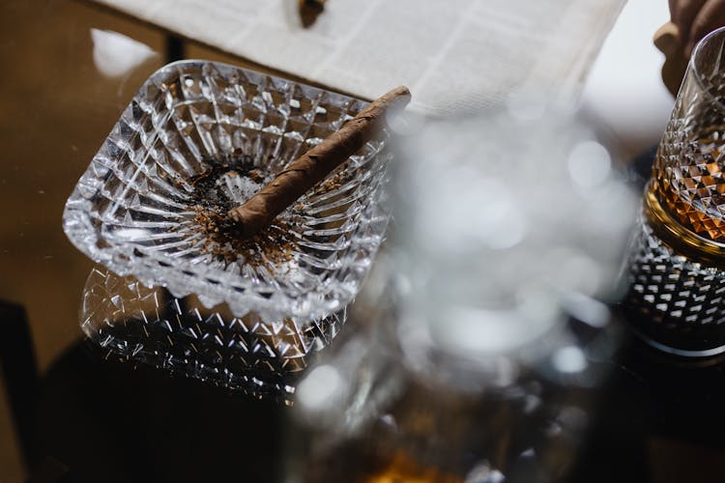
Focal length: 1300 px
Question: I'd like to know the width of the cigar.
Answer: 1.4 centimeters.

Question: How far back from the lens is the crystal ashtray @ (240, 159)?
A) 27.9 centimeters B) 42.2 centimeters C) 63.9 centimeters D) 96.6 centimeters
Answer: C) 63.9 centimeters

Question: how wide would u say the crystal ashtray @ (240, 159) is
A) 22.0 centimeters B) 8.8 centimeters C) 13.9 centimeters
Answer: C) 13.9 centimeters

